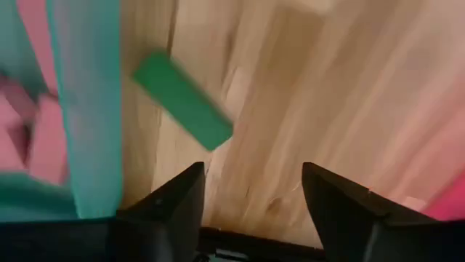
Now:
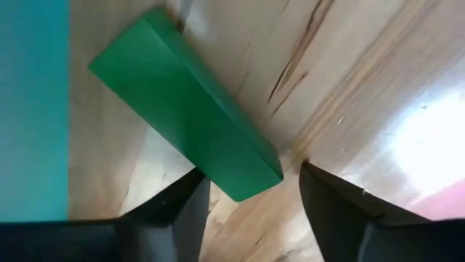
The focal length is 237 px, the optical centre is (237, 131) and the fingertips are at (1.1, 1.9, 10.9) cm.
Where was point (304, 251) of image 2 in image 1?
[284, 198]
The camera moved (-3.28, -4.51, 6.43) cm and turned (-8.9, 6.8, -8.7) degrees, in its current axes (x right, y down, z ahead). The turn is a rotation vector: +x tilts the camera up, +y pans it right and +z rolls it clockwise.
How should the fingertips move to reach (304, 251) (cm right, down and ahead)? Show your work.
In image 1: (284, 198)
Lens distortion: small
With the camera's turn undone = (284, 198) rotated by (8.9, -6.8, 8.7) degrees = (247, 163)
Shift in y = 163 − 251 = -88 px
Pixels from centre = 163 − 131 = 32 px
Depth = (focal length × move down − pixels from centre × move ahead) / shift = (237 × (-4.51) − 32 × 6.43) / (-88) = (-1068.87 − 205.76) / (-88) = -1274.63 / (-88) = 14.5 cm
Right of the camera = (x − centre x) × depth / focal length = (304 − 237) × 14.5 / 237 = 4.1 cm
Down from the camera = (y − centre y) × depth / focal length = (251 − 131) × 14.5 / 237 = 7.3 cm
From the fingertips = (right, down, depth) − fingertips = (4.1, 7.3, 14.5) − (1.1, 1.9, 10.9) = (3.0, 5.4, 3.6) cm
Would closing now pinch that exact spot? no
